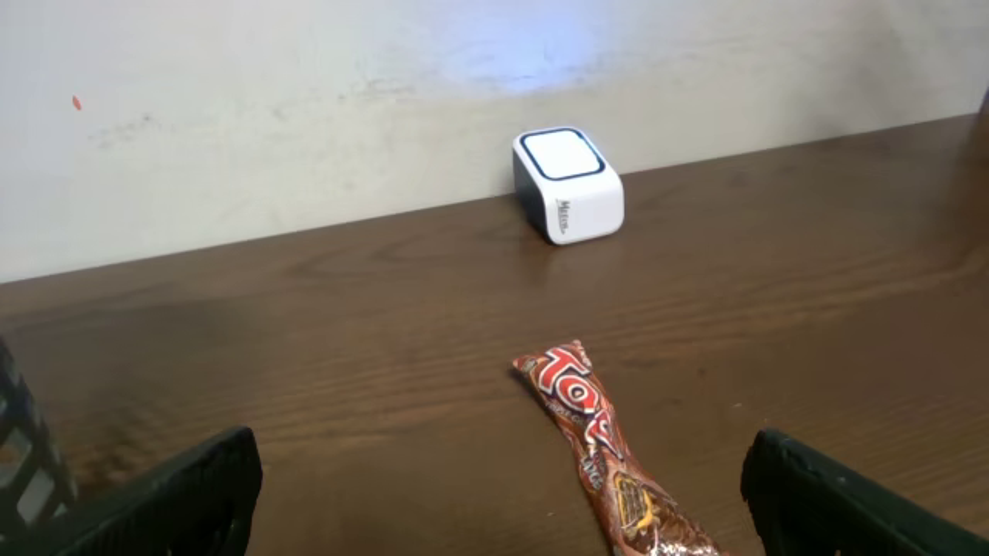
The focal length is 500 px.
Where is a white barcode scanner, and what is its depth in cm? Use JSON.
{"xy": [567, 183], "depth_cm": 49.6}
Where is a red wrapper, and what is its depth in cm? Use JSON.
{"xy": [646, 524], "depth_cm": 23.4}
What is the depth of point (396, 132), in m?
0.567
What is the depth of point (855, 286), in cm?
42.4
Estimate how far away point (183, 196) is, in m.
0.532
